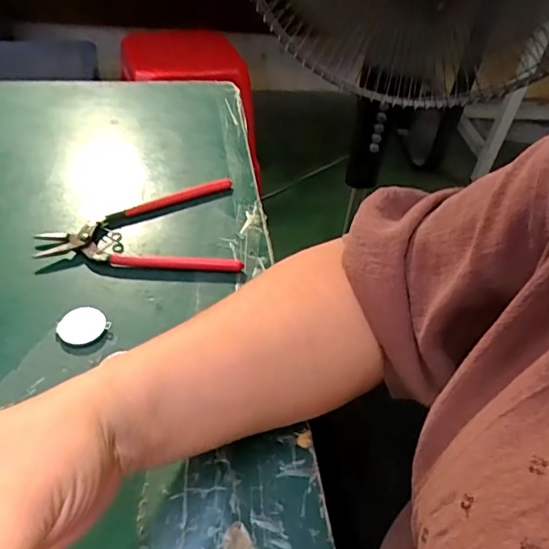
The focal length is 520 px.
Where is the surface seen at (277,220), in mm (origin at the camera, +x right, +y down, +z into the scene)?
(9, -172, 1631)

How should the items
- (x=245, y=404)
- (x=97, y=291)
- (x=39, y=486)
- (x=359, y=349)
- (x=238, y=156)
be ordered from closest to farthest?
(x=39, y=486) → (x=245, y=404) → (x=359, y=349) → (x=97, y=291) → (x=238, y=156)

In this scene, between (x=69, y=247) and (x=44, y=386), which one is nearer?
(x=44, y=386)

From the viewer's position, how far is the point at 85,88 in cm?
57.4

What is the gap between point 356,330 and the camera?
28.4 centimetres

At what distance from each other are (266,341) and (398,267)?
0.274 feet

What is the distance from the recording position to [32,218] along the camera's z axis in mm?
420

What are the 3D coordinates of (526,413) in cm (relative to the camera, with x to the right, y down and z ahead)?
(9.7, 5.4, 19.9)

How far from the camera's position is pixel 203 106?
1.854ft

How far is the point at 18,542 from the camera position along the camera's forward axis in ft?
0.51

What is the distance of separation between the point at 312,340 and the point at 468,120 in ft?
5.53

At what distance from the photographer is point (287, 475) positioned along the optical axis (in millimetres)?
282

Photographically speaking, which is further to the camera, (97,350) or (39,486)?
(97,350)

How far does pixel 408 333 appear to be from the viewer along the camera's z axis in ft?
0.93

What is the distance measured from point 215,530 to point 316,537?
51 mm

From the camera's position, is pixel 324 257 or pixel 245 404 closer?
pixel 245 404

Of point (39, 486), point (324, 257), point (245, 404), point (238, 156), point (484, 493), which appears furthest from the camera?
point (238, 156)

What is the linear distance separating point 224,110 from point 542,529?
1.608ft

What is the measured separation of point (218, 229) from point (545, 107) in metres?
2.08

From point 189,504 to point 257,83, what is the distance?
2124 millimetres

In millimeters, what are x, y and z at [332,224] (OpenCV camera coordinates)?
(185, -159, 1653)

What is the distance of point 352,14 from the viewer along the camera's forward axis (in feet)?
1.77

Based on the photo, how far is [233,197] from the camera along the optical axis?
45.3 cm
